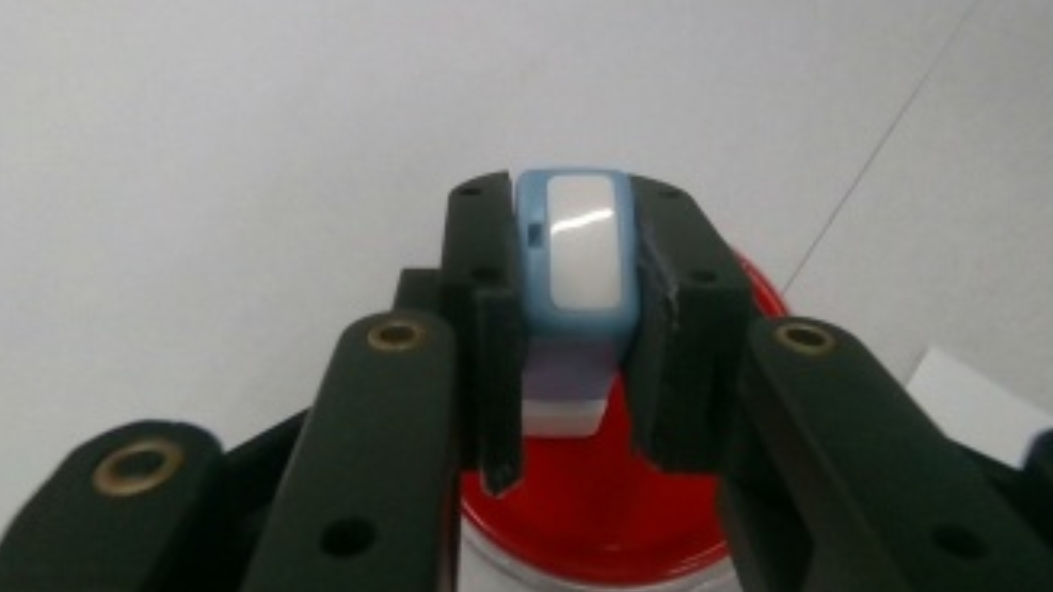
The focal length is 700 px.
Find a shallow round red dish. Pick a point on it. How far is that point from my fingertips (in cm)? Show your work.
Where the fingertips would meet: at (546, 271), depth ≈ 10.8 cm
Shallow round red dish: at (606, 523), depth ≈ 12.4 cm
Forward = object depth - fingertip depth = 12.4 - 10.8 = 1.6 cm
Right of the fingertips ≈ 1.2 cm
Down from the fingertips ≈ 4.4 cm
Straight-line distance = √(forward² + right² + down²) = √(1.6² + 1.2² + 4.4²) = 4.8 cm
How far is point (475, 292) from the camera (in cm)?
8.3
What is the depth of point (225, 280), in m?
0.17
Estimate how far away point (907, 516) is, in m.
0.05
